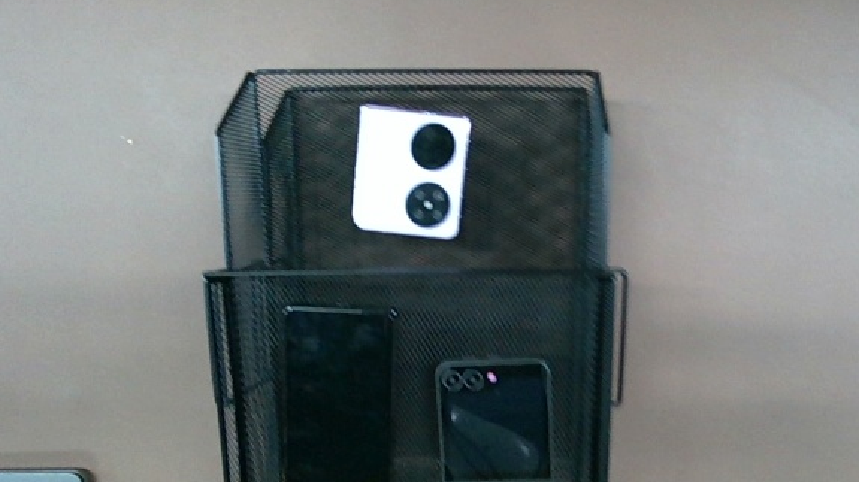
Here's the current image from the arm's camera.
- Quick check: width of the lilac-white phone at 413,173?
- 3.0 inches
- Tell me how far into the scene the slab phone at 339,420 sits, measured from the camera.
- 14.6 inches
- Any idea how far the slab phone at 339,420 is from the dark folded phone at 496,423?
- 4.0 inches
